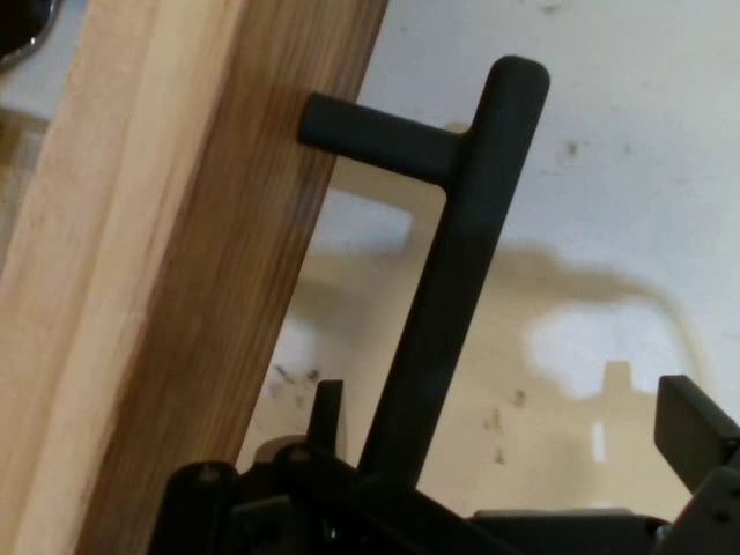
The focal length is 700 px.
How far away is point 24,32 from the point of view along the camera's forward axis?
0.859ft

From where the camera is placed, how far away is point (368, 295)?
24.3 cm

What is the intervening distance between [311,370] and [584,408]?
0.304 feet

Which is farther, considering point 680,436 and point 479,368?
point 479,368

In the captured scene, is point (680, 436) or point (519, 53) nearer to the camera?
point (680, 436)

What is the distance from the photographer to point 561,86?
0.785 ft

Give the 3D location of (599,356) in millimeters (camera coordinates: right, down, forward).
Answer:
(76, 26, 232)

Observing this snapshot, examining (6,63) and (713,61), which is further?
(6,63)

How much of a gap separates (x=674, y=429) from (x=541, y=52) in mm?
137

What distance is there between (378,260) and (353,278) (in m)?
0.01

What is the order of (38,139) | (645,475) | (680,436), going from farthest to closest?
1. (38,139)
2. (645,475)
3. (680,436)

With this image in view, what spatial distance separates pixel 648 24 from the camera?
0.24m

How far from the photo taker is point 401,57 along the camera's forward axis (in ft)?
0.81

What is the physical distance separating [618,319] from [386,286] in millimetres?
78

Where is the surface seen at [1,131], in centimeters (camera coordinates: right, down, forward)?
(-13.8, -5.5, 26.5)

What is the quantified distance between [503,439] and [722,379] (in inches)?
2.84

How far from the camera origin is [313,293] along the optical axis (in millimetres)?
246

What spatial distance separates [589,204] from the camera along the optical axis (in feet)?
0.77

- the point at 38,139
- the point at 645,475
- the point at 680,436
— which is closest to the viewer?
the point at 680,436

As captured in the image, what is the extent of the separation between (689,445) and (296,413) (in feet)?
0.43

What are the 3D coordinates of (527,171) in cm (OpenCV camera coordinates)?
(5.4, -3.6, 23.9)

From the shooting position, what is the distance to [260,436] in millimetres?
245

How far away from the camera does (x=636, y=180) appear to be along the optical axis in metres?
0.23
